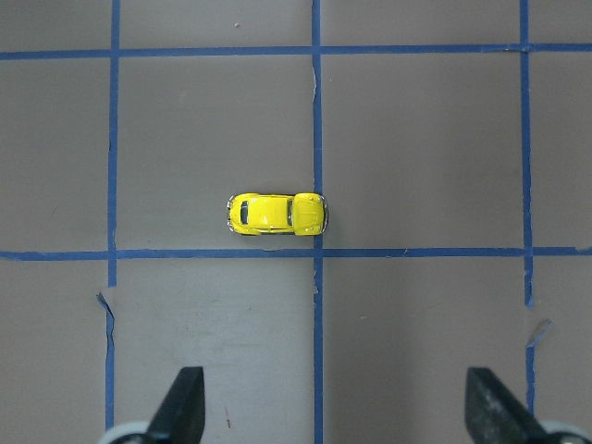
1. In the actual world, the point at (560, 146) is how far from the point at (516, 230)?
11.0 centimetres
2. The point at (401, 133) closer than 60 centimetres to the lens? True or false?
True
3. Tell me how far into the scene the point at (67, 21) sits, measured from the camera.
50.6 centimetres
